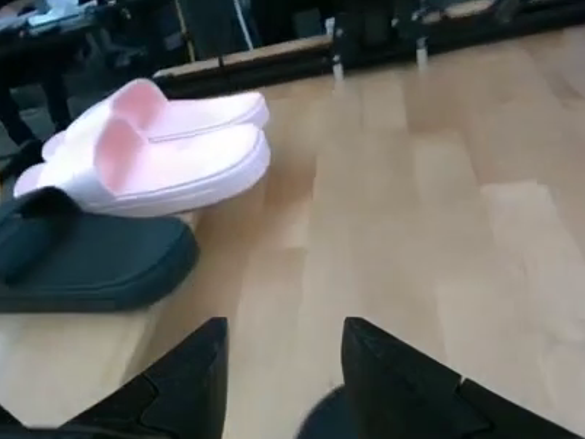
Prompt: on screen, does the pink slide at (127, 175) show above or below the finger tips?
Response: Above.

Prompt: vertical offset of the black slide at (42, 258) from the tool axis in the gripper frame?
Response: Down by 6.6cm.

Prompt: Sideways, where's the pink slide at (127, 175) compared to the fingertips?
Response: Left by 11.7cm.

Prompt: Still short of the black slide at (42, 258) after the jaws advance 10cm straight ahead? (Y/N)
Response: Y.

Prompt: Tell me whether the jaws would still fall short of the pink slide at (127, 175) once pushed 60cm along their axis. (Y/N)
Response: N.

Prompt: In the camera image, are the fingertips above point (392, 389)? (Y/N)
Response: Y.

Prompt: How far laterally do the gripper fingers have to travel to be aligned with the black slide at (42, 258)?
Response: Left by 16.5cm.

